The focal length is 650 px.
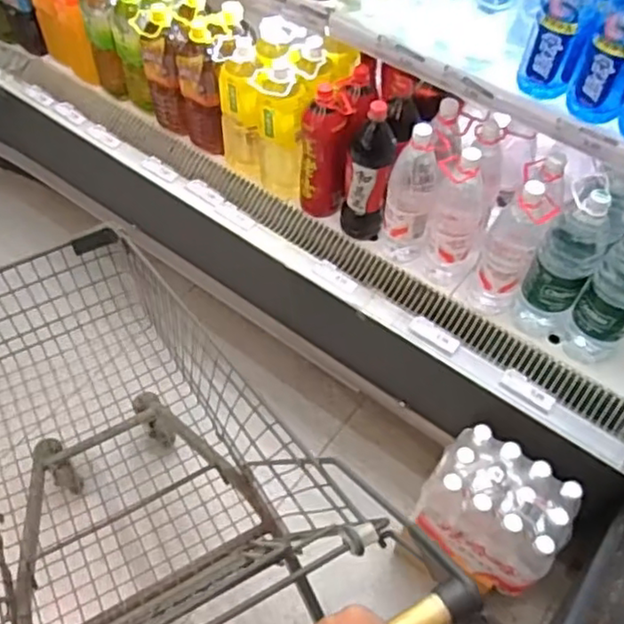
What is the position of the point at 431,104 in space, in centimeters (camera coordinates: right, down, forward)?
(23.8, -41.3, 130.5)

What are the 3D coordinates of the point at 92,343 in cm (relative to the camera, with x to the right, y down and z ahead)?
(-42.1, 6.1, 125.5)

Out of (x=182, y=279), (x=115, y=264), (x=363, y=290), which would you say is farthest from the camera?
(x=182, y=279)

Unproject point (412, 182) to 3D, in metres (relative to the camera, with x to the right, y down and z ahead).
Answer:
(0.194, -0.249, 1.261)

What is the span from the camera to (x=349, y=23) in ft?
4.004

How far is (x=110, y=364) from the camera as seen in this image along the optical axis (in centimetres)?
124.7

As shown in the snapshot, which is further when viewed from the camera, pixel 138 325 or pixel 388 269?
pixel 388 269

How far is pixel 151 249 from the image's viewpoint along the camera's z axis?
180.2 centimetres

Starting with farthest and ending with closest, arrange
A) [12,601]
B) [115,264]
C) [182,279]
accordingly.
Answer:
[182,279] → [115,264] → [12,601]

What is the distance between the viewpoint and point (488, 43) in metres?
1.130

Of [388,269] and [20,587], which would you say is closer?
[20,587]

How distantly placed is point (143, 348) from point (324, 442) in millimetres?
595

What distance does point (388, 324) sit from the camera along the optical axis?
1337 mm

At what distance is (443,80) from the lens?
1.177 meters

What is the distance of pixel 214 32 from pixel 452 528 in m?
1.122

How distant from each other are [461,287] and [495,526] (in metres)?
0.475

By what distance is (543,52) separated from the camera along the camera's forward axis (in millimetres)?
1031

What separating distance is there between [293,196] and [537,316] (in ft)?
1.927

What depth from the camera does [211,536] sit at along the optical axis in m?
1.102

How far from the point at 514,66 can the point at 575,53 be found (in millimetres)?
127

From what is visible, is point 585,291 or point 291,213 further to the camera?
point 291,213

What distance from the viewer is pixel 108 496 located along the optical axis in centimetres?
113.1

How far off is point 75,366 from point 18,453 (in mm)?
182
